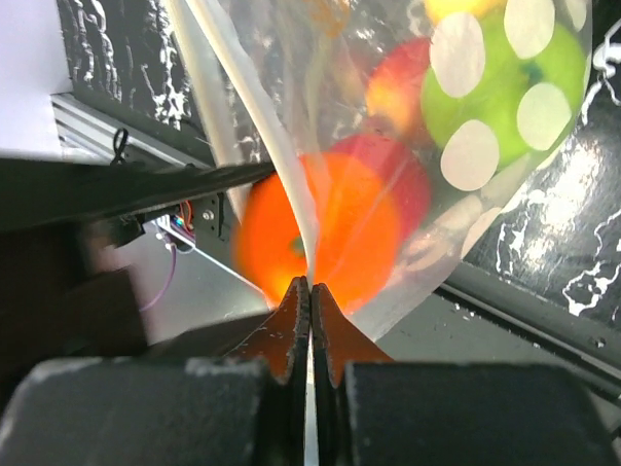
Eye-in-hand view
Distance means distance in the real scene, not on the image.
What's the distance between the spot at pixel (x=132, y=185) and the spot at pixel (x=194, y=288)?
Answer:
Around 52.6 cm
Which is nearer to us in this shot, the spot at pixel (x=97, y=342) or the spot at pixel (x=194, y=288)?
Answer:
The spot at pixel (x=97, y=342)
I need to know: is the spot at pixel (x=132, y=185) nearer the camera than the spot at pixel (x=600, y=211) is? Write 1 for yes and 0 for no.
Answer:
1
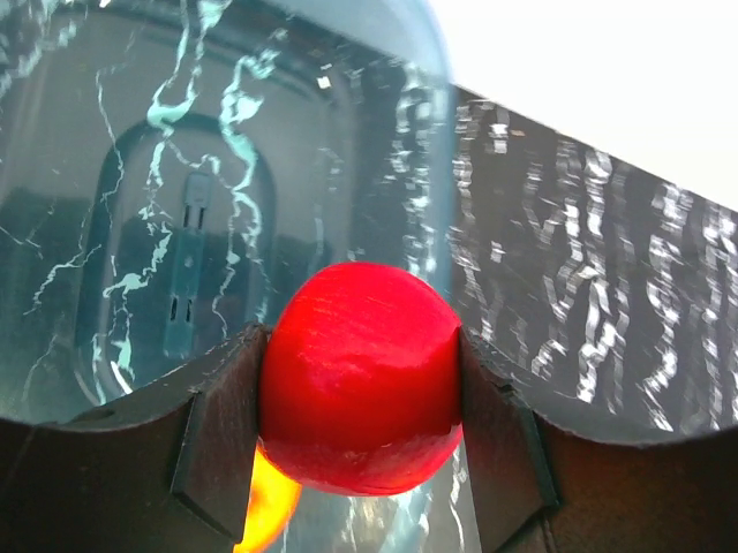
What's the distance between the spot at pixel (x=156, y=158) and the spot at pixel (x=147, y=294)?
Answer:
Around 7.8 cm
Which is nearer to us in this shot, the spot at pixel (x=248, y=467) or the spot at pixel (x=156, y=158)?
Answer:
The spot at pixel (x=248, y=467)
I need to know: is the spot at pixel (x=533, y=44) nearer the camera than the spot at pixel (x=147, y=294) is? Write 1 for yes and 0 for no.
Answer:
0
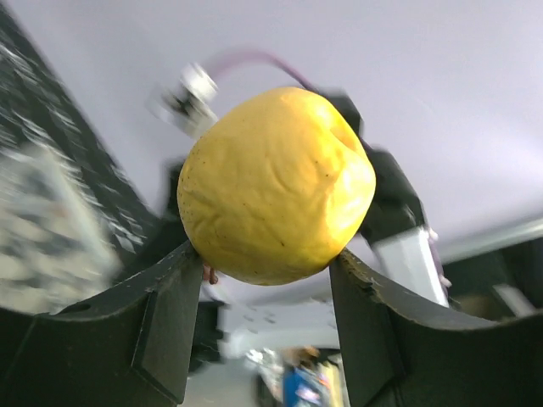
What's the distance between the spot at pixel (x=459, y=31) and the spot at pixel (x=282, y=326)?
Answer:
Around 53.3 cm
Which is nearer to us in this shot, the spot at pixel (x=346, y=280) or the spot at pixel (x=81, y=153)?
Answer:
The spot at pixel (x=346, y=280)
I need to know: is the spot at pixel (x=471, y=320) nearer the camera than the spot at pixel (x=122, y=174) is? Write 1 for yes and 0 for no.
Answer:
1
